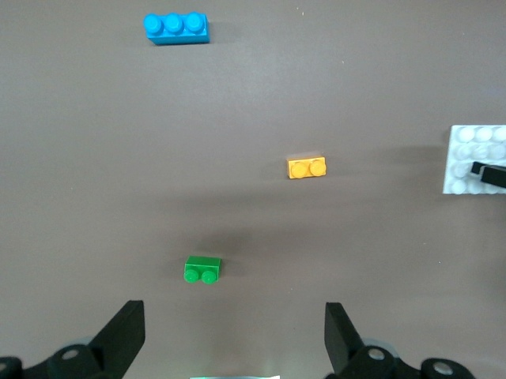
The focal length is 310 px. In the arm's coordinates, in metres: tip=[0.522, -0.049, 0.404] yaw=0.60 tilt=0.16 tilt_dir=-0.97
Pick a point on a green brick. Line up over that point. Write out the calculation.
Green brick: pixel (199, 268)
Going straight down, the gripper lands at: (249, 171)
Gap right in the picture ≈ -0.096 m
Gap up in the picture ≈ -0.173 m
Picture right, in the arm's axes = (cos(yaw), sin(yaw)) = (cos(0.60), sin(0.60)) = (0.825, 0.565)
Picture up, in the arm's axes = (-sin(yaw), cos(yaw)) = (-0.565, 0.825)
Move = gap right · picture right + gap up · picture up = -0.096 · (0.825, 0.565) + (-0.173) · (-0.565, 0.825) = (0.019, -0.197) m
New position = tip + move = (0.522, -0.049) + (0.019, -0.197) = (0.541, -0.246) m
Length of the move = √(0.019² + (-0.197)²) = 0.198 m
Lined up before the move (within 0.02 m)? 0.198 ≥ 0.02, so no
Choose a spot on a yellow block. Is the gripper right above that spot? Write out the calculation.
Yellow block: pixel (306, 167)
Going straight down, the gripper lands at: (249, 171)
Gap right in the picture ≈ 0.099 m
Gap up in the picture ≈ 0.011 m
Picture right, in the arm's axes = (cos(yaw), sin(yaw)) = (cos(0.60), sin(0.60)) = (0.825, 0.565)
Picture up, in the arm's axes = (-sin(yaw), cos(yaw)) = (-0.565, 0.825)
Move = gap right · picture right + gap up · picture up = 0.099 · (0.825, 0.565) + 0.011 · (-0.565, 0.825) = (0.075, 0.065) m
New position = tip + move = (0.522, -0.049) + (0.075, 0.065) = (0.597, 0.016) m
Length of the move = √(0.075² + 0.065²) = 0.099 m
Lined up (within 0.02 m)? 0.099 ≥ 0.02, so no
